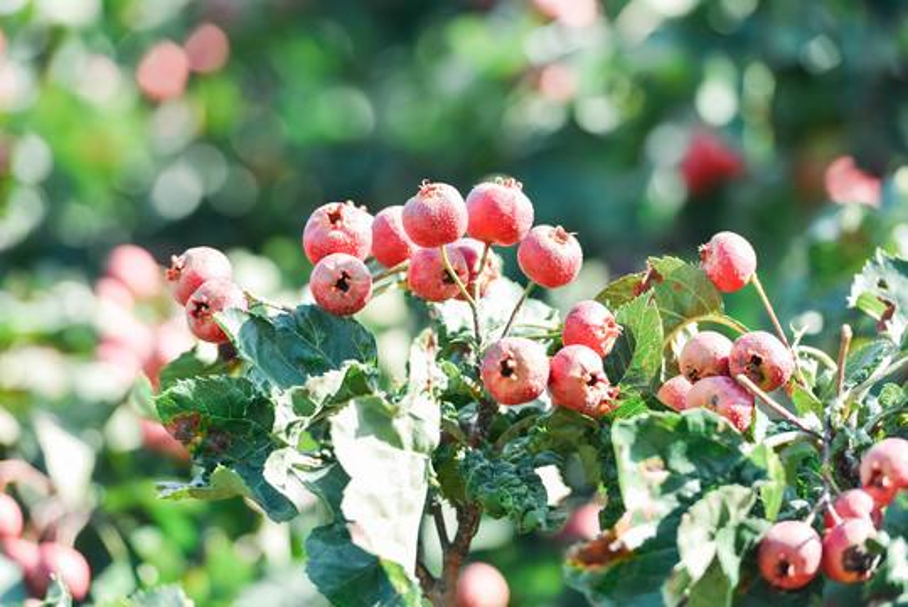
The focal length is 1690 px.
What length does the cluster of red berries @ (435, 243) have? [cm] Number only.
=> 7.3
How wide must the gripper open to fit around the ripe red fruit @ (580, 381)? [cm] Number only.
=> 2.0
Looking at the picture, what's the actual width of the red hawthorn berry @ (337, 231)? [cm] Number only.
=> 1.9
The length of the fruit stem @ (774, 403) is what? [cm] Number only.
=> 2.6
